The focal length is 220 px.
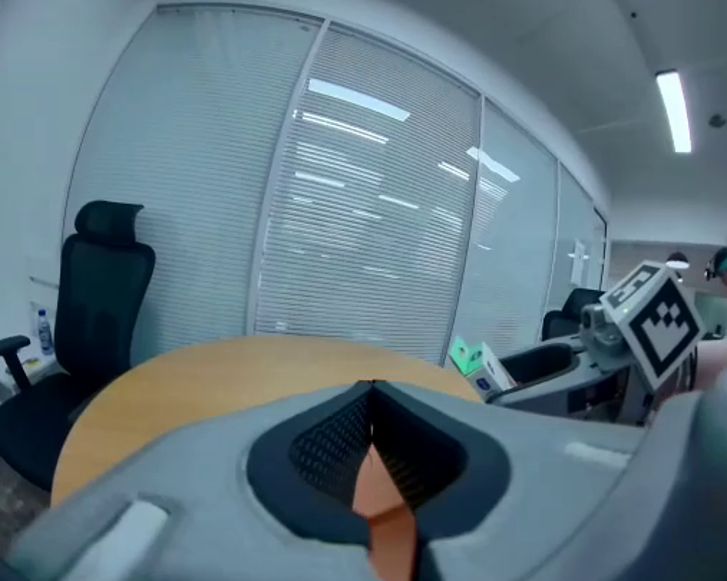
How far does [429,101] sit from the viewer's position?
0.96m

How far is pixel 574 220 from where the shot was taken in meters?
1.60

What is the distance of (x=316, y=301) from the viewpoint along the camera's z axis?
984 mm

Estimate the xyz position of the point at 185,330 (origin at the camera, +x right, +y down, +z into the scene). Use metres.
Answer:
(-0.806, 0.193, 0.835)

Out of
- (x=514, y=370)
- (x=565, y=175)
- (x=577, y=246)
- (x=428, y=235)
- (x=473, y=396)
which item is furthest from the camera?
(x=577, y=246)

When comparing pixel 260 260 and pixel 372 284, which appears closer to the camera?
pixel 260 260

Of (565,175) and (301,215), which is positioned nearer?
(301,215)

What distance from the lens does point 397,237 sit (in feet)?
3.45

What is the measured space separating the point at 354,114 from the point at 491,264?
1.20 m

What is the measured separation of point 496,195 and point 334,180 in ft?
3.51

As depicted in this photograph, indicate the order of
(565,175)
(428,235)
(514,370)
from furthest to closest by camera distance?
1. (565,175)
2. (428,235)
3. (514,370)

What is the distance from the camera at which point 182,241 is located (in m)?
0.77

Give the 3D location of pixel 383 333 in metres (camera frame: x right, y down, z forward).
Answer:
(0.103, 0.226, 1.117)

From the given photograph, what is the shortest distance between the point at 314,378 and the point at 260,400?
0.18 metres

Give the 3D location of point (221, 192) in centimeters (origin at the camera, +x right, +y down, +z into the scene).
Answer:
(-61.0, -40.4, 78.3)

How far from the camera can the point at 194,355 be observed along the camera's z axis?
21.35 inches

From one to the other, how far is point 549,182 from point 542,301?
1.08 metres

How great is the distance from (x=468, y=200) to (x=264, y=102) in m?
1.21

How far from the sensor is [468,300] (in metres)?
1.26

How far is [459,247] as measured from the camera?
1.18 m

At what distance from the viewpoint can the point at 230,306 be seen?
88.1 centimetres

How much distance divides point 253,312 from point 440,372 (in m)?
0.81

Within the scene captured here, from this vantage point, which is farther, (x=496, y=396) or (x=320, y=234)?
(x=320, y=234)
